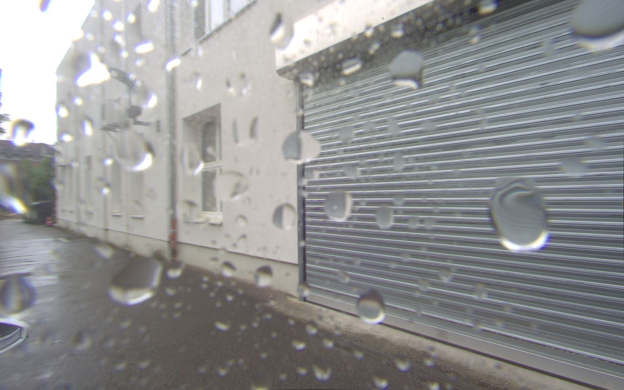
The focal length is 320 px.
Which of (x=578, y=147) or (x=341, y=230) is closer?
(x=578, y=147)

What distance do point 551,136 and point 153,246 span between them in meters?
8.67

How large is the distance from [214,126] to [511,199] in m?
6.71

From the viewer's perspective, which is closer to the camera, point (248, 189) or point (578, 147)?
point (578, 147)

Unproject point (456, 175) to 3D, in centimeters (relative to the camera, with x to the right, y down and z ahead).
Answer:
(144, -24, 319)

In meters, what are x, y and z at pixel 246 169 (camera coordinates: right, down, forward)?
(-1.17, -0.54, 5.69)

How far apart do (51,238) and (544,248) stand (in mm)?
15904

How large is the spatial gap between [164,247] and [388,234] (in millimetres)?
6266

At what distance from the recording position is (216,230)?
646cm

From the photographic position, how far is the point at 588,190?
249 cm

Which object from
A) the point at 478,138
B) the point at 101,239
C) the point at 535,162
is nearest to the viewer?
the point at 535,162

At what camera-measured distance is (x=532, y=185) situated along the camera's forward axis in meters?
2.78

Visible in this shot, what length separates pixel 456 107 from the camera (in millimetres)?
3194

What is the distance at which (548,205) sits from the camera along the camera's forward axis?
2.71 meters

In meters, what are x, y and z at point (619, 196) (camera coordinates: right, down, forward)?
(2.29, -0.04, 2.38)

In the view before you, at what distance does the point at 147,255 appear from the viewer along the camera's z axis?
8.78 metres

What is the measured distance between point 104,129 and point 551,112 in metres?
11.1

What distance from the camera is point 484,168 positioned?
9.95 feet

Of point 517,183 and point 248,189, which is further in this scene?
point 248,189

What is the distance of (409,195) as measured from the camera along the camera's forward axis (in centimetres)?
355

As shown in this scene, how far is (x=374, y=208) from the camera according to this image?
3.83 m

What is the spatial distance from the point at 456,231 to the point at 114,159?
38.3 feet

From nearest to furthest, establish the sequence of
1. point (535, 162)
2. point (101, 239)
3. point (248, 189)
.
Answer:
point (535, 162)
point (248, 189)
point (101, 239)
